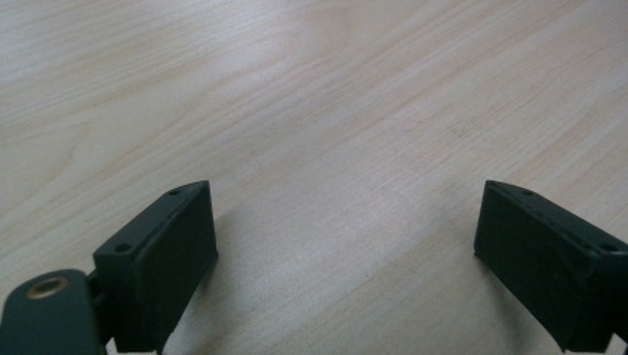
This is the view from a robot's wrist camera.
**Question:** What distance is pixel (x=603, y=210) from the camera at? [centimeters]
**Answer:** ~11.2 centimeters

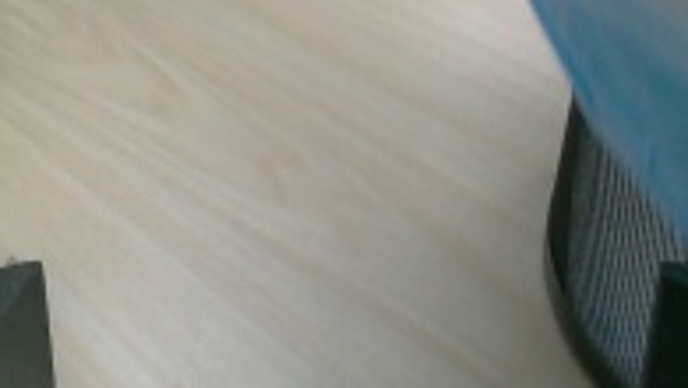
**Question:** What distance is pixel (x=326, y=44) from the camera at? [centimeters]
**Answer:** ~38.9 centimeters

